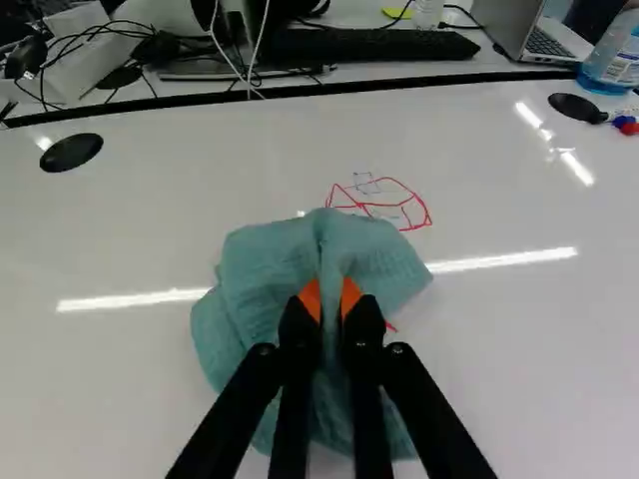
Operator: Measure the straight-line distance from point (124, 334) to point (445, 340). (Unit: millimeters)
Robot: ~279 mm
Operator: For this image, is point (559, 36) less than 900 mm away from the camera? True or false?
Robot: True
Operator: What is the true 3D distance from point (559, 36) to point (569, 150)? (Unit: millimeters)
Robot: ~419 mm
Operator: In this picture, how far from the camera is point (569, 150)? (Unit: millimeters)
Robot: ~342 mm
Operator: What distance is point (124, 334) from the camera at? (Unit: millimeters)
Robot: ~205 mm
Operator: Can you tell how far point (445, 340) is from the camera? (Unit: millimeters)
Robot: ~207 mm
